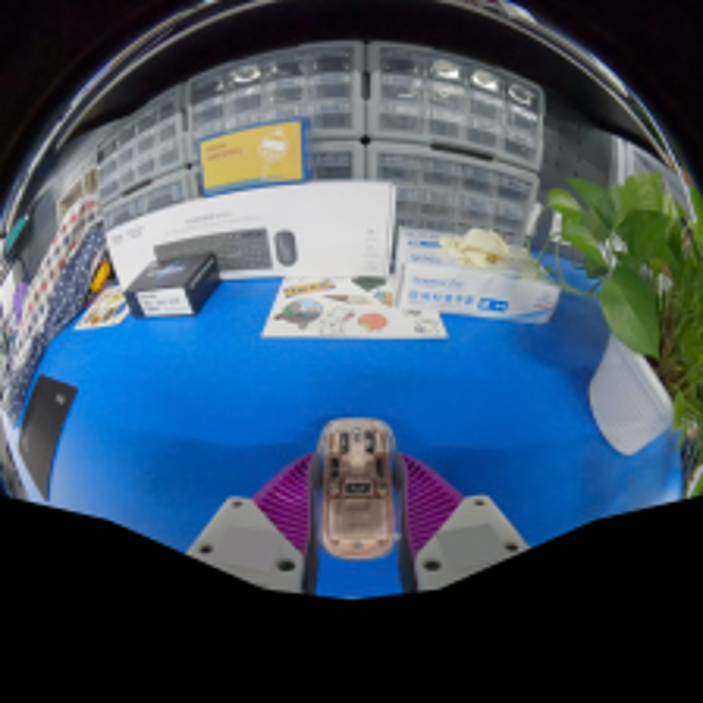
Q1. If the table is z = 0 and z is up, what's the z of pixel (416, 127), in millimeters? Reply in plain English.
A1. Its height is 229 millimeters.

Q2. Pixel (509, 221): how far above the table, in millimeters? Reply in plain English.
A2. It's 99 millimeters up.

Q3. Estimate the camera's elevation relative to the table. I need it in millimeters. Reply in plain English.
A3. The camera is at 202 millimeters.

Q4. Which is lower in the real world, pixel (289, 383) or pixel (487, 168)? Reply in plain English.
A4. Pixel (289, 383) is lower.

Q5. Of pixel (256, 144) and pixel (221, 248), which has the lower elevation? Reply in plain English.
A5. Pixel (221, 248) is lower.

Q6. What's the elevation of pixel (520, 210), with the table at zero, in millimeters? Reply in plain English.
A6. It's 124 millimeters up.

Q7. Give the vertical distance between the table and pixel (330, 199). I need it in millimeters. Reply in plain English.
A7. It's 122 millimeters up.

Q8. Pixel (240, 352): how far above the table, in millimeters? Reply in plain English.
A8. It's 0 millimeters up.

